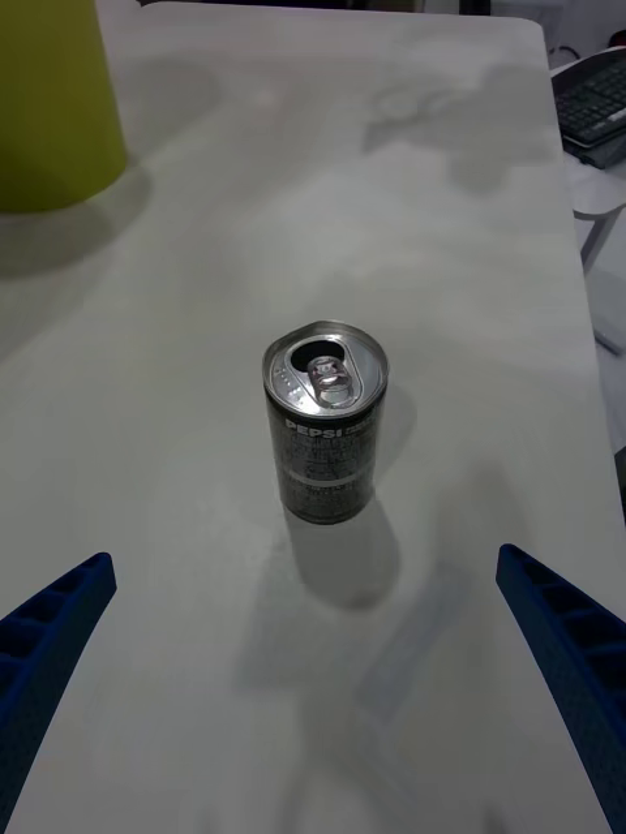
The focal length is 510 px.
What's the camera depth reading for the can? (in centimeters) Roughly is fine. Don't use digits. Twenty-one centimetres.
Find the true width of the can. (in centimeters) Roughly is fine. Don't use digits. Five centimetres.
